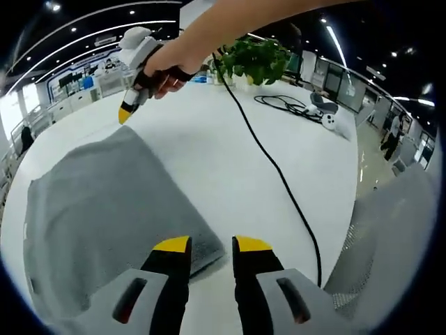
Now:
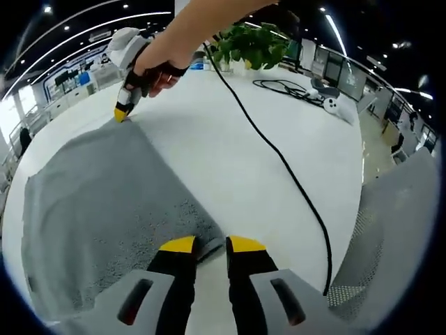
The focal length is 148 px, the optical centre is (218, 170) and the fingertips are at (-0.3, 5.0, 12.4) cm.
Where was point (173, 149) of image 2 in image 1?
[177, 163]
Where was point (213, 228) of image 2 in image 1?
[213, 241]
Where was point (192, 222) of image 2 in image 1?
[194, 233]
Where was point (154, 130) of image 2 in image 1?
[158, 144]
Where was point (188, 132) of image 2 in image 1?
[191, 148]
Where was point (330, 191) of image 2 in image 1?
[323, 207]
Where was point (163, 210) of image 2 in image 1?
[166, 223]
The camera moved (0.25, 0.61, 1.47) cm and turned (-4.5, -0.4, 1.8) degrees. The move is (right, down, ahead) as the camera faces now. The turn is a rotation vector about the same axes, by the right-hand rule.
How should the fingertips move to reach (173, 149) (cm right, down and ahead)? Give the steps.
In image 1: (177, 163)
Lens distortion: small
Without the rotation = (177, 163) rotated by (4.5, 0.4, -1.8) degrees = (177, 153)
Disparity in x = 177 − 173 = 4 px, too small to triangulate
Depth ≈ 21.0 cm
Right of the camera ≈ -6.6 cm
Down from the camera ≈ -3.0 cm
Offset = (right, down, depth) − fingertips = (-6.6, -3.0, 21.0) − (-0.3, 5.0, 12.4) = (-6.3, -8.0, 8.6) cm
Would closing now pinch that exact spot? no
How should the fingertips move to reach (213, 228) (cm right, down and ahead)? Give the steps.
In image 1: (213, 241)
Lens distortion: small
Without the rotation = (213, 241) rotated by (4.5, 0.4, -1.8) degrees = (216, 227)
Disparity in x = 216 − 213 = 3 px, too small to triangulate
Depth ≈ 13.1 cm
Right of the camera ≈ -0.5 cm
Down from the camera ≈ 5.5 cm
Offset = (right, down, depth) − fingertips = (-0.5, 5.5, 13.1) − (-0.3, 5.0, 12.4) = (-0.2, 0.5, 0.7) cm
Would closing now pinch that exact spot? maybe
